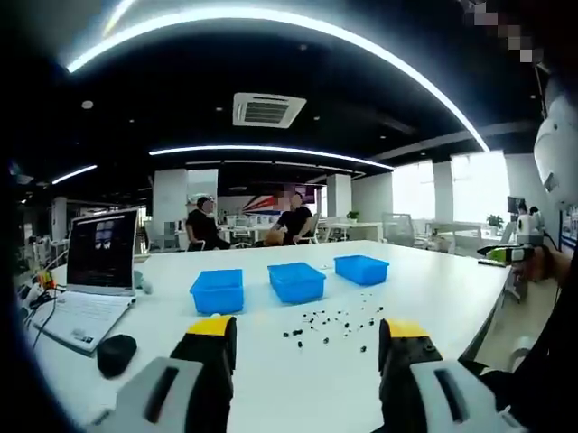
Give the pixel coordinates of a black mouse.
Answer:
(116, 352)

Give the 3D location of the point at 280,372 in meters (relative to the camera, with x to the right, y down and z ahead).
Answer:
(-0.029, 0.182, 0.202)

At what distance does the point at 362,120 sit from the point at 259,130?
181.7 cm

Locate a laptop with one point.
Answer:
[95, 266]

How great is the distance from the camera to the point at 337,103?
7.286 feet

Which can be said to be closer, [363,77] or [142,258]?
[142,258]

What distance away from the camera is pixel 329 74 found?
1594 millimetres

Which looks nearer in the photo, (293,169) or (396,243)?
(396,243)

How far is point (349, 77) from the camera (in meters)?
1.61

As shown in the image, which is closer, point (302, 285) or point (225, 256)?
point (302, 285)

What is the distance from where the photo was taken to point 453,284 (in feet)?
1.41

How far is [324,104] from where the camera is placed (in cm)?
225.9

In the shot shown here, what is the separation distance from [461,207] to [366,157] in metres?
2.85

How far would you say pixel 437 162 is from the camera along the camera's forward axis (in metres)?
3.81

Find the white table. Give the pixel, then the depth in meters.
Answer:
(271,378), 0.189 meters

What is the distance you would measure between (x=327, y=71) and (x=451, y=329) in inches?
94.43

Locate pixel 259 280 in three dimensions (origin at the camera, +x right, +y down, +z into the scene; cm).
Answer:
(-13.4, 14.8, 57.8)

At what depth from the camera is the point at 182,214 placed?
4419 millimetres

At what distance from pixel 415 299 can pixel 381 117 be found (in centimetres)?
315.5

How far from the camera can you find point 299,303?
0.42 m
